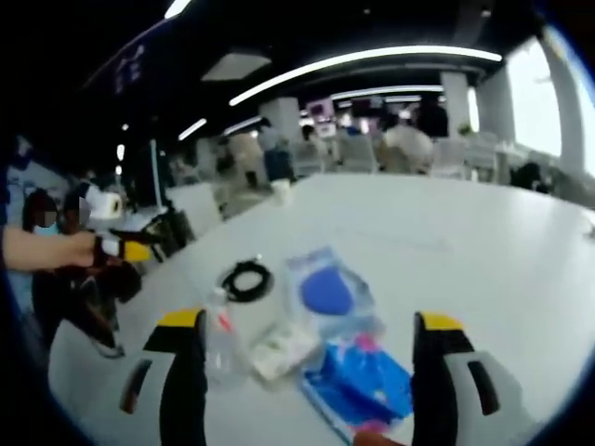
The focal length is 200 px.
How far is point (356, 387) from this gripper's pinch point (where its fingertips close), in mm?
120

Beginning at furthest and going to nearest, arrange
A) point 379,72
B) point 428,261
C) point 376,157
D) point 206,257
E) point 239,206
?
point 379,72, point 239,206, point 376,157, point 206,257, point 428,261

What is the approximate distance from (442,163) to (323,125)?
2.301 metres

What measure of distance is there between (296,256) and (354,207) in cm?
28.6

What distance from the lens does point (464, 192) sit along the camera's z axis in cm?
57.6

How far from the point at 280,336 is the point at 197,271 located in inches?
14.12

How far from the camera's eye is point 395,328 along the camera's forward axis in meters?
0.232

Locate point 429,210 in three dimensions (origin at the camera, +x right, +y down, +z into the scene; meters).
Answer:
(0.373, -0.051, 0.512)

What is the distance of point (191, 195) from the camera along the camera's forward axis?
1.746 meters

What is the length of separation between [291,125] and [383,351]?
6136mm

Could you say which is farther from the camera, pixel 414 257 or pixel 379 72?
pixel 379 72

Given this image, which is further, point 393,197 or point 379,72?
point 379,72

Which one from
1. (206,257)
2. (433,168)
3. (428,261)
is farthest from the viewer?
(433,168)

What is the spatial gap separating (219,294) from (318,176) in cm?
93.3

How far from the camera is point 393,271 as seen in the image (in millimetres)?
334

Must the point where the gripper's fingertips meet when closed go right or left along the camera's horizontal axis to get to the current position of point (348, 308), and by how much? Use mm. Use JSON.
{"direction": "right", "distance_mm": 51}

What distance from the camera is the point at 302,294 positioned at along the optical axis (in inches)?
12.53

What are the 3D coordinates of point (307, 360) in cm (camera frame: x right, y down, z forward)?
(0.1, 15.8, 19.6)

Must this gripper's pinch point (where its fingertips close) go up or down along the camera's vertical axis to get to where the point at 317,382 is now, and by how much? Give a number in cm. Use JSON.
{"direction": "down", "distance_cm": 12.5}

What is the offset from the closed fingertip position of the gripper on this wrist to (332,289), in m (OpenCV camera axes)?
(0.032, 0.048, 0.186)

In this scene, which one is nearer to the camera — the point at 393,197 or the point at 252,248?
the point at 252,248

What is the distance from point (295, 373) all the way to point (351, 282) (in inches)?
7.12

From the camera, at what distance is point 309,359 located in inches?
7.71

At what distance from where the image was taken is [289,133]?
5.486 m

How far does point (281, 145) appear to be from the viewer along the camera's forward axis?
11.083ft

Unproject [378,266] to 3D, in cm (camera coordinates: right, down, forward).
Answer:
(14.0, 7.5, 35.8)

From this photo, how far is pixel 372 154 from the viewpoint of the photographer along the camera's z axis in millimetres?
2037
